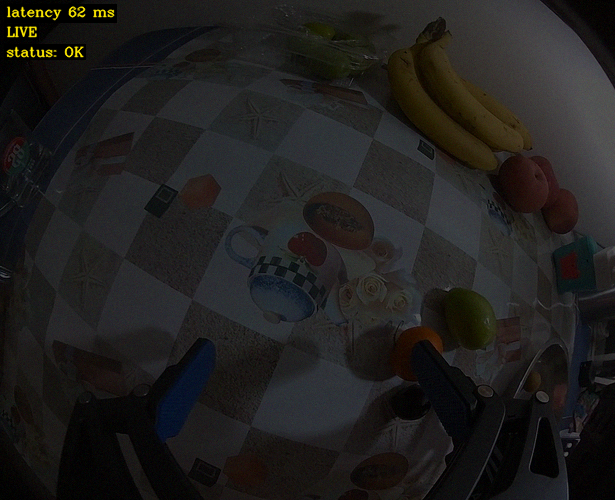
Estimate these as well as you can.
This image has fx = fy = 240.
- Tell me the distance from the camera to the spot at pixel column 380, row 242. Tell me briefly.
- It's 0.167 m away.
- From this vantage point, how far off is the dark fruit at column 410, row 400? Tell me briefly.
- About 0.129 m from the camera.
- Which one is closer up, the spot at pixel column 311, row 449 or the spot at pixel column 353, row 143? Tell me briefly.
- The spot at pixel column 311, row 449.
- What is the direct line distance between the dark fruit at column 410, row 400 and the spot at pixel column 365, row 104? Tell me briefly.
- I get 0.271 m.
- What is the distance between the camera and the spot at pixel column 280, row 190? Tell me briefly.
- Depth: 0.162 m.
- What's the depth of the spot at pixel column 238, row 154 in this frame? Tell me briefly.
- It's roughly 0.162 m from the lens.
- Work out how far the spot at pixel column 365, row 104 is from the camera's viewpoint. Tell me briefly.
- It's 0.200 m away.
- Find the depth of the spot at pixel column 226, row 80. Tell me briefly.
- 0.175 m, roughly.
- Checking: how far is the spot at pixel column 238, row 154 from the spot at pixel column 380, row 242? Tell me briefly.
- The distance is about 0.128 m.
